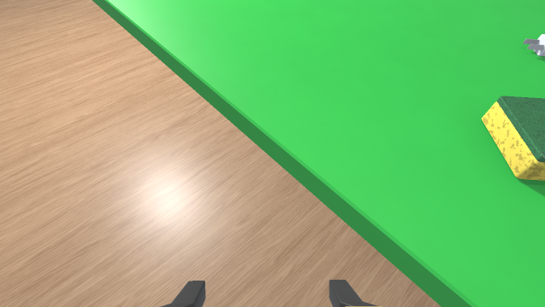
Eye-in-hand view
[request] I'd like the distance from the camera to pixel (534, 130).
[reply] 9 inches.
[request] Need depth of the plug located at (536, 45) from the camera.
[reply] 14 inches.
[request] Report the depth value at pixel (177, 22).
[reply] 15 inches.
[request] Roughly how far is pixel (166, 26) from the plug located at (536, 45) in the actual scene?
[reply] 19 inches.
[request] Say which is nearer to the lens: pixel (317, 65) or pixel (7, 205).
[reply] Pixel (317, 65).
